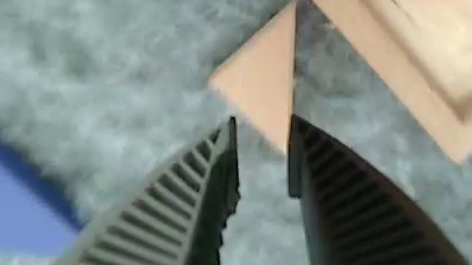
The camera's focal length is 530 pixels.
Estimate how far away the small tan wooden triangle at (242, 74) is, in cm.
15.2
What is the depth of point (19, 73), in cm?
16.1
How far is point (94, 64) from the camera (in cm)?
16.0
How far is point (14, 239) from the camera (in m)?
0.17
